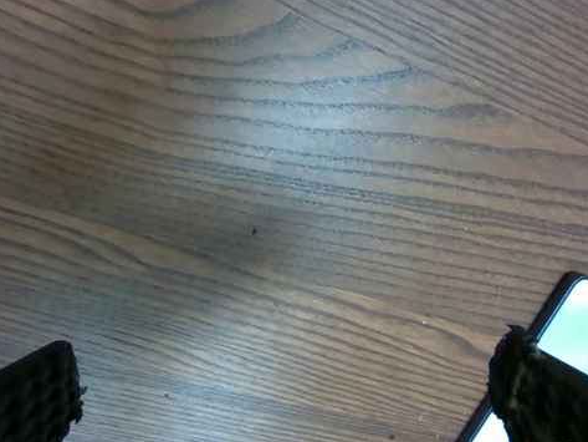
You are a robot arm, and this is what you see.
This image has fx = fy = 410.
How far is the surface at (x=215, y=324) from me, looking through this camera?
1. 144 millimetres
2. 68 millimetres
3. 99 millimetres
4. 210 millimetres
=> 4
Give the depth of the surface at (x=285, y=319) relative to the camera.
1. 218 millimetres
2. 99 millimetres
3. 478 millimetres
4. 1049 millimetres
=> 1
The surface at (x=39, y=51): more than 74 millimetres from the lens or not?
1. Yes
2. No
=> 1
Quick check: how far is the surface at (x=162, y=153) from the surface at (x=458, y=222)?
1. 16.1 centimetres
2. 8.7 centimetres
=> 1
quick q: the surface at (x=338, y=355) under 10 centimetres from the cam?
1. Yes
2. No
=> 2
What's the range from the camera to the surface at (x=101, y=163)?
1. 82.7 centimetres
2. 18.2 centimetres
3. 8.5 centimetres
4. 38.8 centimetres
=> 2
